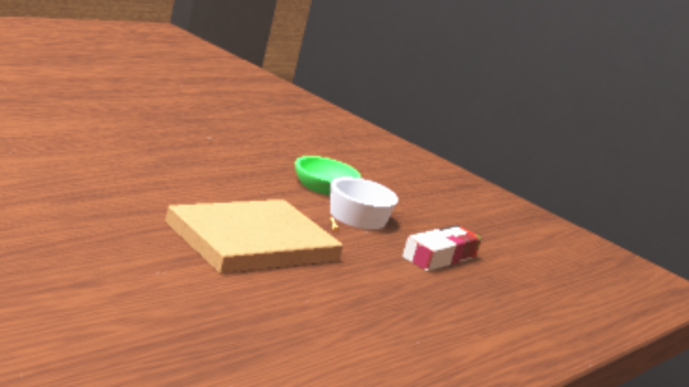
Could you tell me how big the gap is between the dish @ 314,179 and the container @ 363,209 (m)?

0.005 m.

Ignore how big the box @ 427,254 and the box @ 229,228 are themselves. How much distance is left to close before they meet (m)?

0.056 m.

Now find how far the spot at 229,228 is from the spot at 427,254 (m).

0.142 m.

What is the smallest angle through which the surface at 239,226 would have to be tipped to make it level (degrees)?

0°.

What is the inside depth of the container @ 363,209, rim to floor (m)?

0.016 m.

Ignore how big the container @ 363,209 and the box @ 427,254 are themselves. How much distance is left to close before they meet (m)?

0.038 m.

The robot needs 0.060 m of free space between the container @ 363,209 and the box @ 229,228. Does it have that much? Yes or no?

No.

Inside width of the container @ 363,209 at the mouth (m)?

0.046 m.

